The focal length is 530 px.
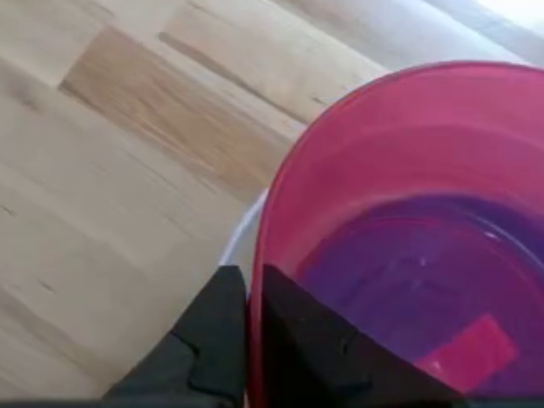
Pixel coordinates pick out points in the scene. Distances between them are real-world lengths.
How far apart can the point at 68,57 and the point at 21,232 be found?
7.7cm

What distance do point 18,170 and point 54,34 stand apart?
0.205 ft

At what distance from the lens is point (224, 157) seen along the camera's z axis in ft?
0.71

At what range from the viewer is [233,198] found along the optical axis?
21.3 cm

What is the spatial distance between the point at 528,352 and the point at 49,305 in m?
0.15

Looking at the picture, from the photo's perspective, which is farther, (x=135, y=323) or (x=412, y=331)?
(x=135, y=323)

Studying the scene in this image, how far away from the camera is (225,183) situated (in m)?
0.21

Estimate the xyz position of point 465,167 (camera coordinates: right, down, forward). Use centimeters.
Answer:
(5.1, -1.0, 14.8)

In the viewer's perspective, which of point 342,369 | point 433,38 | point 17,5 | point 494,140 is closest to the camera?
point 342,369

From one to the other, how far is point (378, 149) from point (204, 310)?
0.07 meters

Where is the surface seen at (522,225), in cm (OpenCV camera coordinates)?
(6.7, 0.6, 15.3)

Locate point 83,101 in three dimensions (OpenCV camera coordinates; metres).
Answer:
(-0.078, -0.042, 0.208)

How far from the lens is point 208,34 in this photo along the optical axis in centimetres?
23.0

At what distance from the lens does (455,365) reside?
0.15 metres

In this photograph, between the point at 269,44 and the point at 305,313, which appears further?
the point at 269,44

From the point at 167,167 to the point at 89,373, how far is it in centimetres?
8.3

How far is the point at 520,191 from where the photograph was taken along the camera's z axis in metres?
0.15

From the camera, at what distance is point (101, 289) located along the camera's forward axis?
0.19m

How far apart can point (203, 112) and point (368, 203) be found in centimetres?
10.0

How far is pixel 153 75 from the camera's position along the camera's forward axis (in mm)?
219

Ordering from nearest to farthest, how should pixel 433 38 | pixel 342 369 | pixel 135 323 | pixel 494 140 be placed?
pixel 342 369
pixel 494 140
pixel 135 323
pixel 433 38

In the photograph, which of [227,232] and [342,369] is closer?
[342,369]

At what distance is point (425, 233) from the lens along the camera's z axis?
15.1 centimetres
